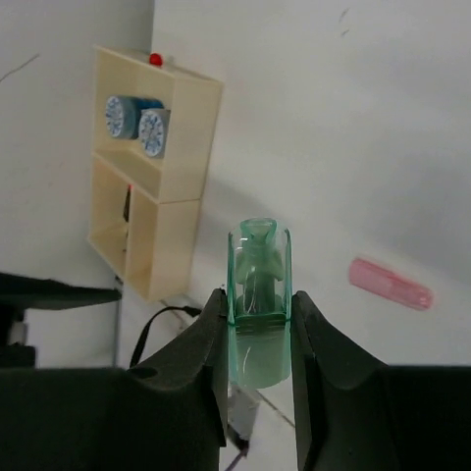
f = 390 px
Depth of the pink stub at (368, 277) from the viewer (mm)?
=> 383 millimeters
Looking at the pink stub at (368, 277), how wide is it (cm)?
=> 2.5 centimeters
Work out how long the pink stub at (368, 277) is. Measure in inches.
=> 3.3 inches
